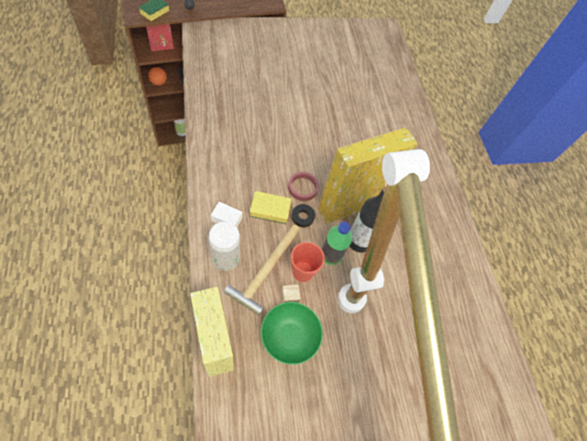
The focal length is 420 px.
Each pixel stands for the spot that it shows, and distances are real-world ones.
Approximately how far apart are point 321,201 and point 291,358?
449 millimetres

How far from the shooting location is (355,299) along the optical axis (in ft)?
3.567

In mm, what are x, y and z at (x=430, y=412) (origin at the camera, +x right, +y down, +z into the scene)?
(205, 287, 633)

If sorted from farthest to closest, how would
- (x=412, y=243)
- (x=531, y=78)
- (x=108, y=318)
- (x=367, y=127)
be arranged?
(x=531, y=78) > (x=108, y=318) > (x=367, y=127) > (x=412, y=243)

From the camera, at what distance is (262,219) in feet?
4.094

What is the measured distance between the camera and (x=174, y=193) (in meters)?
2.038

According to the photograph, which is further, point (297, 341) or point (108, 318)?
point (108, 318)

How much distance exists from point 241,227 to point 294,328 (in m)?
0.328

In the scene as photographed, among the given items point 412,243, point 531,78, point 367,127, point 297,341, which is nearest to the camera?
point 412,243

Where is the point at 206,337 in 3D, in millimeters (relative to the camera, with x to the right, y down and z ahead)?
(-182, 246, 892)

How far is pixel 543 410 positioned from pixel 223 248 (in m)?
0.910

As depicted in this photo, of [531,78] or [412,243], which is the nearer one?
[412,243]

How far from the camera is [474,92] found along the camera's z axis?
2603 millimetres

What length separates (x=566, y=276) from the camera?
6.768 feet

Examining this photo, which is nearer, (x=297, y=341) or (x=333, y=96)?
(x=297, y=341)

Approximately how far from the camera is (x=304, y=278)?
1137 mm

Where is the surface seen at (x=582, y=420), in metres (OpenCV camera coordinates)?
(1.194, 0.823, 1.749)

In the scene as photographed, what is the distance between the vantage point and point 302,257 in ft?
3.858

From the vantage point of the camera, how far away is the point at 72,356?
164.9 cm

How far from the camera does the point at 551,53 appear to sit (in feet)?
6.156

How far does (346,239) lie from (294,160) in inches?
15.30

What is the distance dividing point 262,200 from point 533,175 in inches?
70.87

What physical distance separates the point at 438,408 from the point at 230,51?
1374 mm
